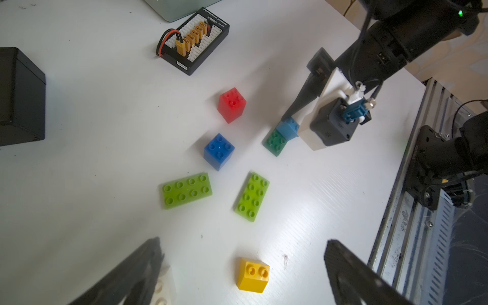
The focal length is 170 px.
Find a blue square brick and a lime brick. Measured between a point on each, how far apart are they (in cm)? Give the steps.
Blue square brick: at (219, 149), depth ≈ 23.7 cm
Lime brick: at (187, 189), depth ≈ 23.4 cm
Difference in the image plane ≈ 6.8 cm
Depth difference = 23.7 - 23.4 = 0.3 cm
Total distance = sqrt(difference in the image plane^2 + depth difference^2) = sqrt(6.8^2 + 0.3^2) = 6.8 cm
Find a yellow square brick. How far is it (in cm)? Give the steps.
Position in the image: (253, 280)
Opposite edges: (239, 273), (268, 278)
Apparent span = sqrt((268 - 239)^2 + (278 - 273)^2) = 29 px
Actual span ≈ 3.5 cm
Depth = focal length * actual span / apparent span = 170 * 3.5 / 29 = 20.5 cm
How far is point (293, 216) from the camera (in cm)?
26.8
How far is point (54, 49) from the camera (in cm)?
26.3
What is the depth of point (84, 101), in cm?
24.8
